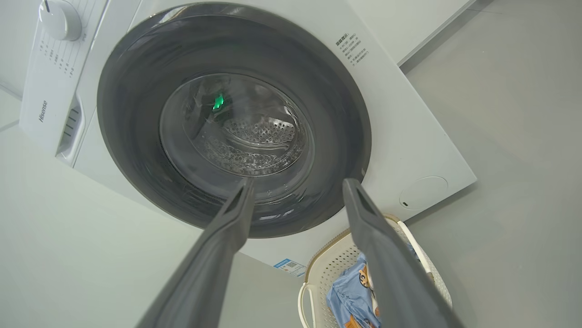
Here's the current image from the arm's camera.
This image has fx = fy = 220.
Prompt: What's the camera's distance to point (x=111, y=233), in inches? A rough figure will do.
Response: 33 in

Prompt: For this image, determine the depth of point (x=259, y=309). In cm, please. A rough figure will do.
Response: 81 cm

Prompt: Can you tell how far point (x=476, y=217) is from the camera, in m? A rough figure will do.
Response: 0.46 m

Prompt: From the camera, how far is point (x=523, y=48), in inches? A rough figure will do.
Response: 24 in

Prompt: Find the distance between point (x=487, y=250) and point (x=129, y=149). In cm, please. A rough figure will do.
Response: 70 cm

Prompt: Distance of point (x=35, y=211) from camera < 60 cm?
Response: no

